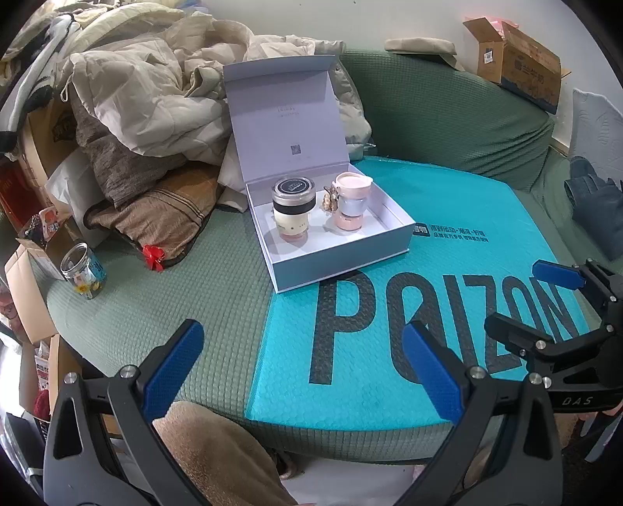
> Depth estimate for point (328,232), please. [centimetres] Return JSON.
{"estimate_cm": 40.1}
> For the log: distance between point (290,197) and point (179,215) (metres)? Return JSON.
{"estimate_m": 0.214}
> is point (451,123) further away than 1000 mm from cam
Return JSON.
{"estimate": false}
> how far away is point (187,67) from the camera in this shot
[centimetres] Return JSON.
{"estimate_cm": 38.5}
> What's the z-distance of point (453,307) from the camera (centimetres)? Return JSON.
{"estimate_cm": 29.1}
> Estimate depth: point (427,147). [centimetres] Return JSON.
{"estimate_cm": 60.0}
